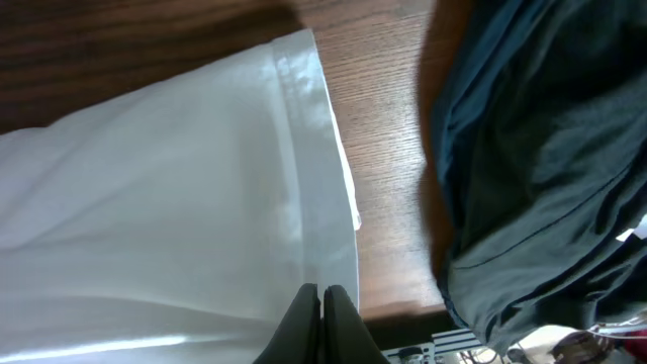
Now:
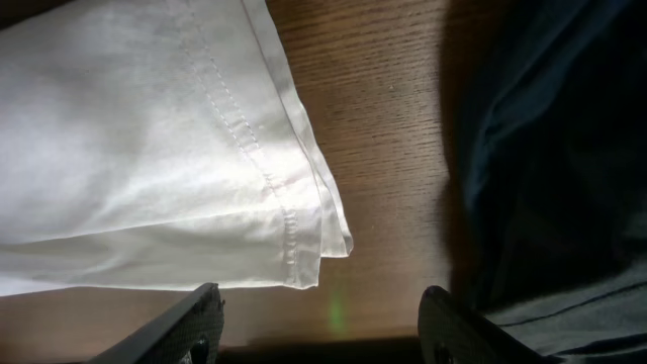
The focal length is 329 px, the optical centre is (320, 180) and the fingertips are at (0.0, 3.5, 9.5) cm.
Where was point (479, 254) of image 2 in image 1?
[451, 221]
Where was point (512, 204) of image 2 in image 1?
[468, 177]
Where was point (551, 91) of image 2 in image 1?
[483, 100]
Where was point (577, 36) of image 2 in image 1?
[491, 68]
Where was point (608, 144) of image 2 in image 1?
[516, 128]
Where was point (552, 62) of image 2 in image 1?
[480, 82]
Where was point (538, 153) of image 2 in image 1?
[480, 140]
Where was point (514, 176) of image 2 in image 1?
[468, 157]
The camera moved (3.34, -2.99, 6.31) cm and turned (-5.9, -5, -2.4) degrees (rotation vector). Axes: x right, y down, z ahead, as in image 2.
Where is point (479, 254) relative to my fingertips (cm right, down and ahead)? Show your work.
Match in image 1: (451, 221)
Lens distortion: small
With the camera's turn undone = (451, 221) rotated by (5.9, 5, 2.4) degrees = (483, 194)
Shift in y = 194 - 254 = -60 px
Pixels from centre = 194 - 180 = 14 px
Depth = (focal length * move down - pixels from centre * move ahead) / shift = (329 * (-2.99) - 14 * 6.31) / (-60) = (-983.71 - 88.34) / (-60) = -1072.05 / (-60) = 17.9 cm
Right of the camera = (x - centre x) * depth / focal length = (479 - 320) * 17.9 / 329 = 8.7 cm
Down from the camera = (y - centre y) * depth / focal length = (254 - 180) * 17.9 / 329 = 4.0 cm
Offset = (right, down, depth) - fingertips = (8.7, 4.0, 17.9) - (0.0, 3.5, 9.5) = (8.7, 0.5, 8.4) cm
Between the fingers? no
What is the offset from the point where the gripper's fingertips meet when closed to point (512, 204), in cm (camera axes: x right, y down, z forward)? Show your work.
Match in image 1: (468, 177)
Lens distortion: small
With the camera's turn undone = (468, 177) rotated by (5.9, 5, 2.4) degrees = (506, 149)
Shift in y = 149 - 204 = -55 px
Pixels from centre = 149 - 180 = -31 px
Depth = (focal length * move down - pixels from centre * move ahead) / shift = (329 * (-2.99) - (-31) * 6.31) / (-55) = (-983.71 - (-195.61)) / (-55) = -788.1 / (-55) = 14.3 cm
Right of the camera = (x - centre x) * depth / focal length = (512 - 320) * 14.3 / 329 = 8.3 cm
Down from the camera = (y - centre y) * depth / focal length = (204 - 180) * 14.3 / 329 = 1.0 cm
Offset = (right, down, depth) - fingertips = (8.3, 1.0, 14.3) - (0.0, 3.5, 9.5) = (8.3, -2.5, 4.8) cm
Between the fingers? no
